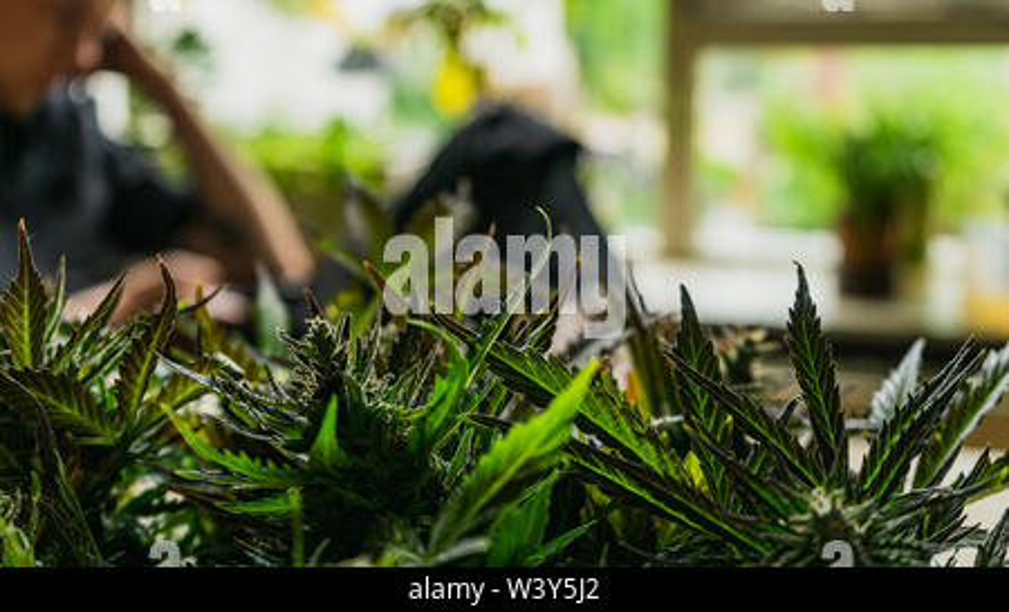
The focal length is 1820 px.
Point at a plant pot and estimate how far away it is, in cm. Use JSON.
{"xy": [868, 258], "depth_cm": 278.6}
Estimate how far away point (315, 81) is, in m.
3.520
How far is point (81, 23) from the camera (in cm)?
187.0
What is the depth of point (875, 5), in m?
3.070
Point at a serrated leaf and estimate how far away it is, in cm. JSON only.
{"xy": [817, 379], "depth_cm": 80.8}
